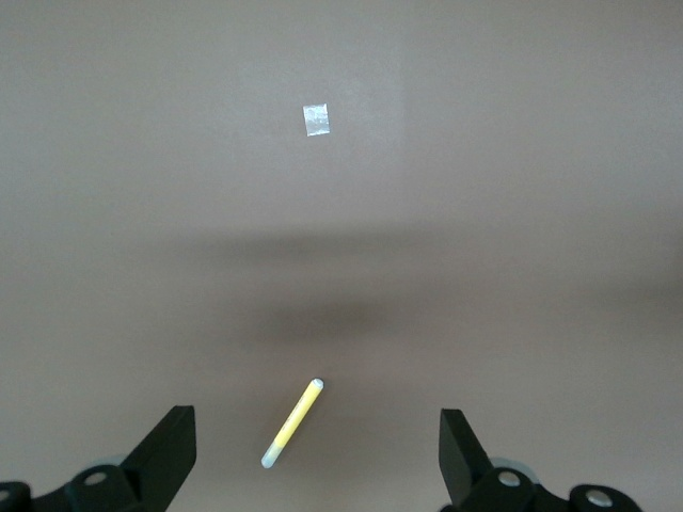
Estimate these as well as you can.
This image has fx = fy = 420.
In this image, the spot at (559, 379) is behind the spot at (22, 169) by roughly 8 cm.
